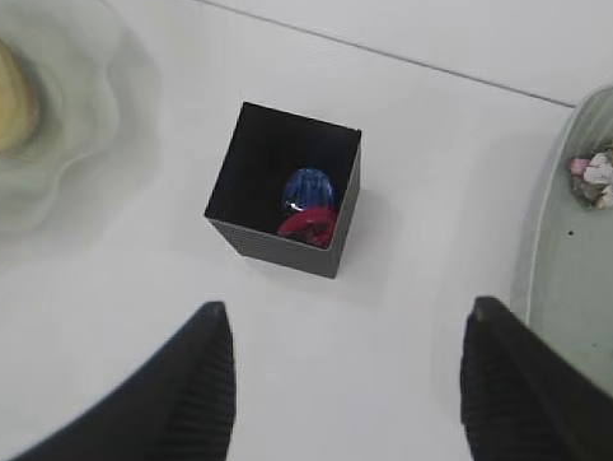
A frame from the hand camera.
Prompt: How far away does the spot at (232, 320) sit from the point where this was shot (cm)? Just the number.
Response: 44.4

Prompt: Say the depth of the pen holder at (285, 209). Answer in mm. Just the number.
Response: 441

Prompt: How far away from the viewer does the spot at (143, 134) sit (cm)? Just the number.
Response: 47.9

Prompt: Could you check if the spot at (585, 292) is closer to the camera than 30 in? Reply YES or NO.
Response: YES

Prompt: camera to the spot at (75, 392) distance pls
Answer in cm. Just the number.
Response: 44.3

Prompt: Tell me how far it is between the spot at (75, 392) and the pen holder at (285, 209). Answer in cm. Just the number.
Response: 18.6

